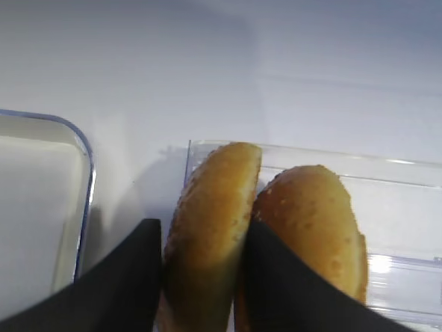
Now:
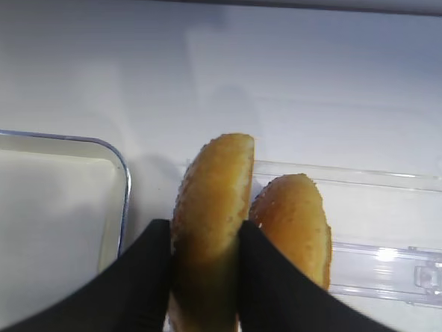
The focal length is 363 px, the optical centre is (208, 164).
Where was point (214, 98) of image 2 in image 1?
[205, 72]
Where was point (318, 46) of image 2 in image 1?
[331, 15]
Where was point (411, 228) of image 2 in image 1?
[438, 235]
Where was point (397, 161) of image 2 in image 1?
[423, 154]
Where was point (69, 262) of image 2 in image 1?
[18, 270]
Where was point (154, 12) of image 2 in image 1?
out of view
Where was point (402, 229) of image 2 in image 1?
[427, 236]
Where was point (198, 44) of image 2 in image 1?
[188, 6]
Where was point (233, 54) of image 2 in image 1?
[229, 21]
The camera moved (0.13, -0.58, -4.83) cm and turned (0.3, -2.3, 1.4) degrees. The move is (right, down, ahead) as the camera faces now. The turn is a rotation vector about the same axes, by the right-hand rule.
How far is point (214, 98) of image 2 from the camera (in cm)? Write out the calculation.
In image 1: (205, 72)
Lens distortion: small
Corrected for the turn = (205, 72) rotated by (-0.3, 2.3, -1.4) degrees = (217, 74)
Shift in y = 74 - 98 = -24 px
Pixels from centre = 74 - 164 = -90 px
Depth = (focal length · move down - pixels from centre · move ahead) / shift = (363 · (-0.58) - (-90) · (-4.83)) / (-24) = (-210.54 - 434.7) / (-24) = -645.24 / (-24) = 26.9 cm
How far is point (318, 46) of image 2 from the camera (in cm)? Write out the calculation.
In image 1: (331, 15)
Lens distortion: small
Corrected for the turn = (331, 15) rotated by (-0.3, 2.3, -1.4) degrees = (343, 12)
Shift in y = 12 - 46 = -34 px
Pixels from centre = 12 - 164 = -152 px
Depth = (focal length · move down - pixels from centre · move ahead) / shift = (363 · (-0.58) - (-152) · (-4.83)) / (-34) = (-210.54 - 734.16) / (-34) = -944.7 / (-34) = 27.8 cm
